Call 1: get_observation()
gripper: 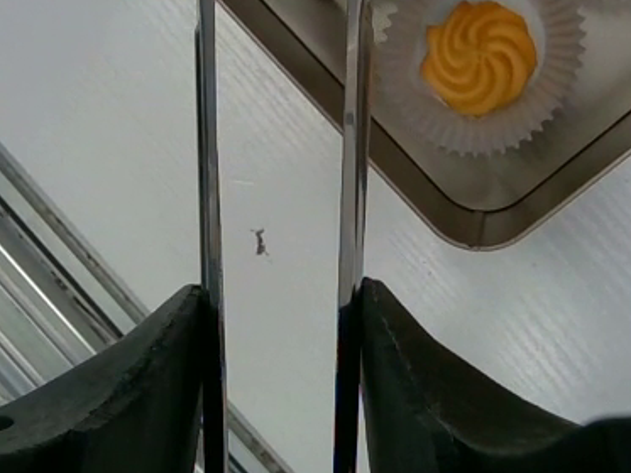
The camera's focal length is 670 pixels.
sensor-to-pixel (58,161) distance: 0.320m
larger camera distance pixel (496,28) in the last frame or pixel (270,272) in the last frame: pixel (270,272) in the last frame
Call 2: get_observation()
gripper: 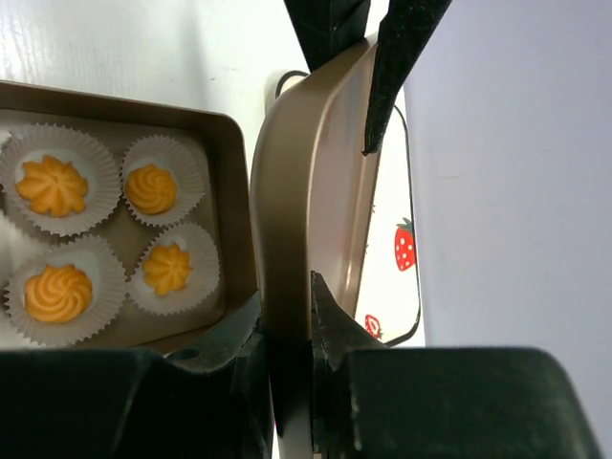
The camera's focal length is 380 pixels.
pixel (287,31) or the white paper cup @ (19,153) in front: the white paper cup @ (19,153)
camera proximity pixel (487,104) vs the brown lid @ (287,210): the brown lid @ (287,210)
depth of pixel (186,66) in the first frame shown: 0.288m
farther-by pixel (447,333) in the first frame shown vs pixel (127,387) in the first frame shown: 0.203m
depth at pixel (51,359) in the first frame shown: 0.355m
